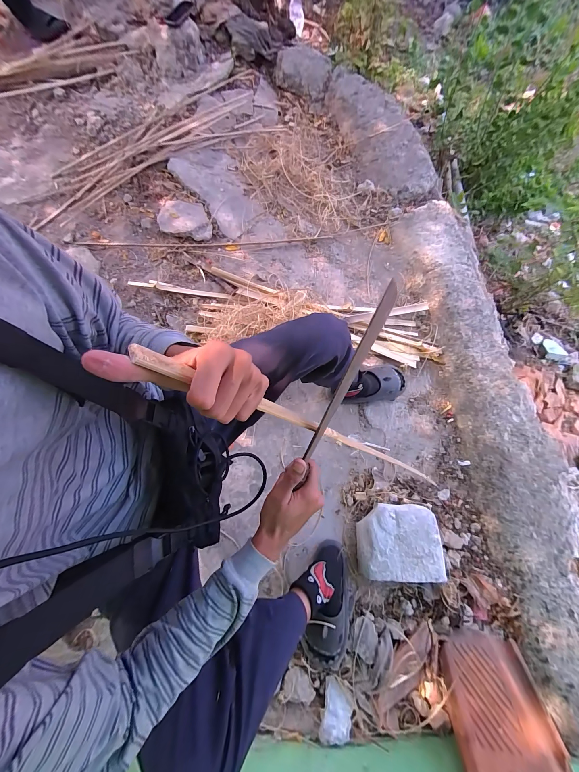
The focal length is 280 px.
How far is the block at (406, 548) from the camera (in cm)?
83.4
